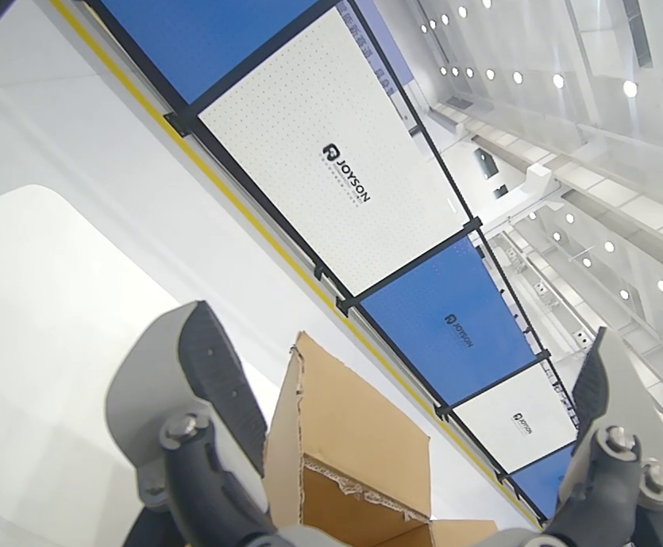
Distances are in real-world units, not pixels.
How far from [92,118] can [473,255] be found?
7.164ft

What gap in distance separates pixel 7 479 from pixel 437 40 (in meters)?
8.875

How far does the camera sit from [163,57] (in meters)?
2.228

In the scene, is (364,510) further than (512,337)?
No

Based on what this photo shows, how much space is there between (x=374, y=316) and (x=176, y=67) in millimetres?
1916

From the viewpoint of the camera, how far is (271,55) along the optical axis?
2.167 metres

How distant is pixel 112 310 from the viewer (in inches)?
19.53

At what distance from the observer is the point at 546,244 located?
22.568 ft

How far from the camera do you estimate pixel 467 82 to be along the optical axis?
780.0 cm

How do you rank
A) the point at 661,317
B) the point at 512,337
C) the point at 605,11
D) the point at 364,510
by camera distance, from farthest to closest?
the point at 661,317
the point at 605,11
the point at 512,337
the point at 364,510

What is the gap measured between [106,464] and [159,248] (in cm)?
135.5

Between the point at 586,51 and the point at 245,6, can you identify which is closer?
the point at 245,6

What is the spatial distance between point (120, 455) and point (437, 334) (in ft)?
9.059

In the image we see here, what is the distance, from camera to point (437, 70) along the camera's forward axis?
771.8 cm

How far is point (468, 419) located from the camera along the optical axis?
3.361 m

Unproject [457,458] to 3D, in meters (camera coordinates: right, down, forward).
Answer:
(1.093, 1.636, 3.071)

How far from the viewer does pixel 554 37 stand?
5786mm

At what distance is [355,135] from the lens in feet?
7.579

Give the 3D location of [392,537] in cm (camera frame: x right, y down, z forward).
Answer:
(7.8, 36.2, 47.8)

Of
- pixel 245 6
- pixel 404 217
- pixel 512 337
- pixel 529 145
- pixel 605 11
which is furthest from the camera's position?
pixel 529 145

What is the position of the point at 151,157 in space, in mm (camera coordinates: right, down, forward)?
(-813, -525, 1952)

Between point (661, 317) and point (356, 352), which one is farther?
point (661, 317)

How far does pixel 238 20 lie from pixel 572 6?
567.3cm
